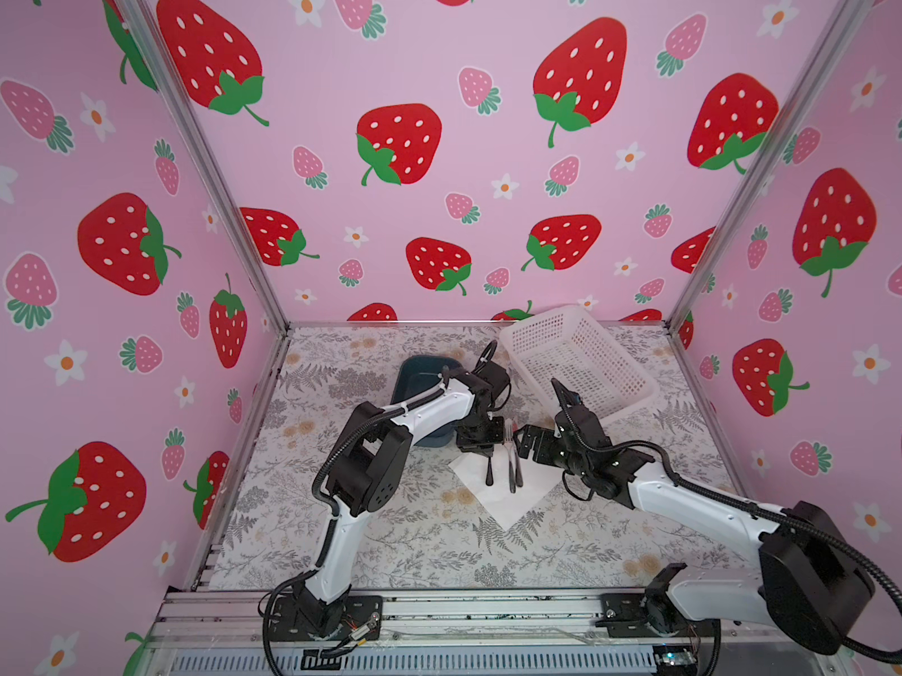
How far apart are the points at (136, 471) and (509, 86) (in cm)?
99.1
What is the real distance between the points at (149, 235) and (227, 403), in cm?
41.6
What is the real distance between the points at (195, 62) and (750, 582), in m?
1.223
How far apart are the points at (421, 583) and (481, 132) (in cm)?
92.7
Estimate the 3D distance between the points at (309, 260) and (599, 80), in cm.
79.4
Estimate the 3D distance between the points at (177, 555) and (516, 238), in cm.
102.6
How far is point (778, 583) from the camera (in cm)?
43.0
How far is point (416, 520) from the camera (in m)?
0.874
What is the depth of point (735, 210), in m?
0.976
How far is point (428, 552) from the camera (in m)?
0.833
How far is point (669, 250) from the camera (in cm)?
109.5
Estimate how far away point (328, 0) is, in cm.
71.6
